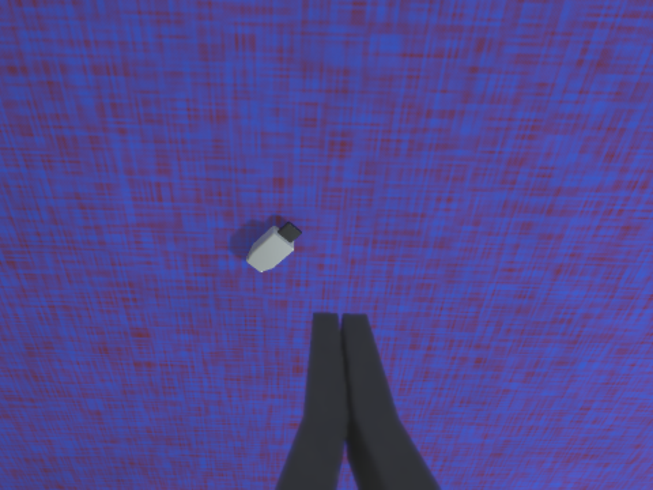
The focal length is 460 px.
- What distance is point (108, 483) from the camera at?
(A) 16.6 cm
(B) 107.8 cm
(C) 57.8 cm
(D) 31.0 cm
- (D)
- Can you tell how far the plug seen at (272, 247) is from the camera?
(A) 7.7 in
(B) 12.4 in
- (A)
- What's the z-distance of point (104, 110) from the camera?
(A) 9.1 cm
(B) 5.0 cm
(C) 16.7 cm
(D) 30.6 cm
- (C)
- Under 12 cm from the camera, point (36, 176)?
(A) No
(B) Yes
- (A)
